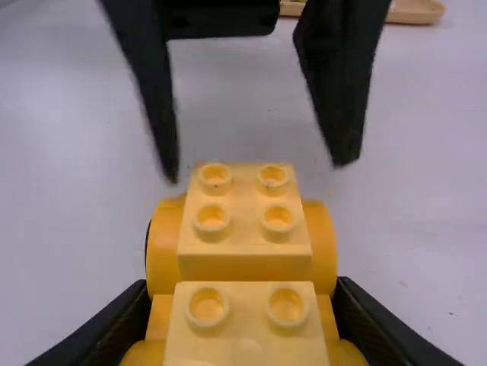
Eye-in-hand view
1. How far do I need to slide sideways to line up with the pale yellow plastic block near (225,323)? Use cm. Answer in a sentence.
Relative to the jaws, the side-to-side position of the pale yellow plastic block near (225,323) is 0.4 centimetres to the left.
